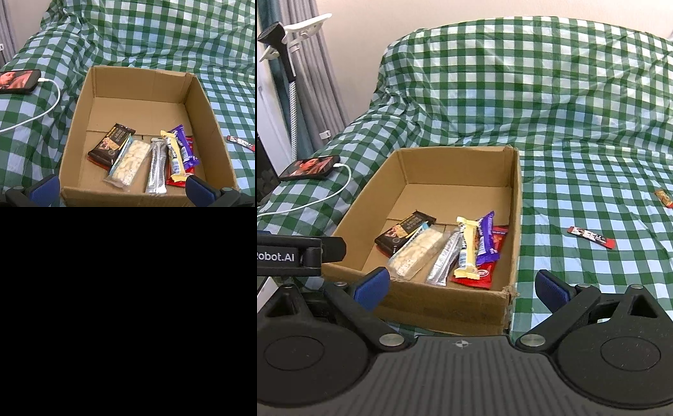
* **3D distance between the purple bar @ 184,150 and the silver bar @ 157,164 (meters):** 0.07
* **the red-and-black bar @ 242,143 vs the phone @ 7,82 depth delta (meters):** 0.12
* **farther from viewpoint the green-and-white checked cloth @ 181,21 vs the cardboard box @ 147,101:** green-and-white checked cloth
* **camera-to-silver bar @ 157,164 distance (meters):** 0.38
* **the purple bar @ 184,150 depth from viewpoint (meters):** 0.39
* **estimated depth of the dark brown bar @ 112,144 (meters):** 0.40
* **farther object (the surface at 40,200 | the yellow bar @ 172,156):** yellow bar @ 172,156
